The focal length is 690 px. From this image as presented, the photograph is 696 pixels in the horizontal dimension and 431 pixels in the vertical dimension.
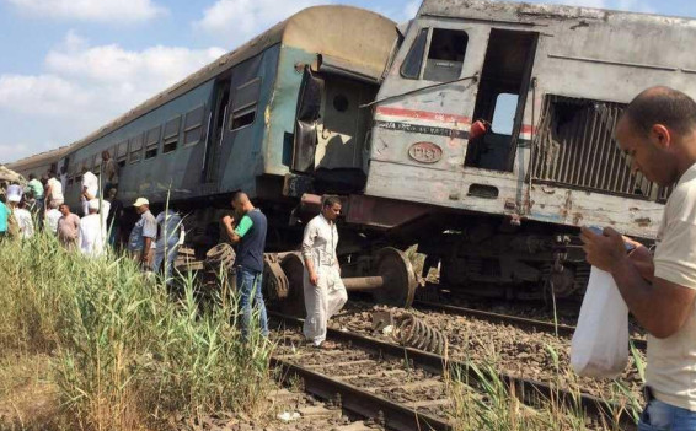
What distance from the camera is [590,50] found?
845 cm

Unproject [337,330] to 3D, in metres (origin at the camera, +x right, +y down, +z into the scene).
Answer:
(-0.12, 1.28, 7.55)

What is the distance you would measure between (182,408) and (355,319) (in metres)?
4.13

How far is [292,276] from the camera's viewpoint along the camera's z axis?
8.76m

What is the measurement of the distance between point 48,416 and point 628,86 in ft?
23.5

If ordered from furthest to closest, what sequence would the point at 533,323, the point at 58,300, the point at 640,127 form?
1. the point at 533,323
2. the point at 58,300
3. the point at 640,127

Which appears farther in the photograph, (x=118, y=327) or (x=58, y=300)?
(x=58, y=300)

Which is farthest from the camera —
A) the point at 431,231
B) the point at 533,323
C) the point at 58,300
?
the point at 431,231

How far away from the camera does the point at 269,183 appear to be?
9761mm

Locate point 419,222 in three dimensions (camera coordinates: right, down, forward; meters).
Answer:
(0.95, 0.10, 9.16)

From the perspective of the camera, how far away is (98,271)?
5.16 m

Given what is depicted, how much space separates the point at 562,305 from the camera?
9.20m

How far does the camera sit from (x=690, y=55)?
8.18m

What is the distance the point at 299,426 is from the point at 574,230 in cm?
515

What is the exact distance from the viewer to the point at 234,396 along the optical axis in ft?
15.5

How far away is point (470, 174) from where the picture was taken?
8.53 meters

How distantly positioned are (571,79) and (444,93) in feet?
4.98

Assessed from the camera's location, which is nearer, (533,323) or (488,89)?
(533,323)

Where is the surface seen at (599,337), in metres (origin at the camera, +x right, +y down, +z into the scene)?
(0.73, 0.35, 2.01)

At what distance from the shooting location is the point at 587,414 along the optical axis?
4.89 metres

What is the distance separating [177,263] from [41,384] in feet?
21.4

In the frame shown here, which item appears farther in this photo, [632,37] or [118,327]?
[632,37]

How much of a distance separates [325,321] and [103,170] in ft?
40.2
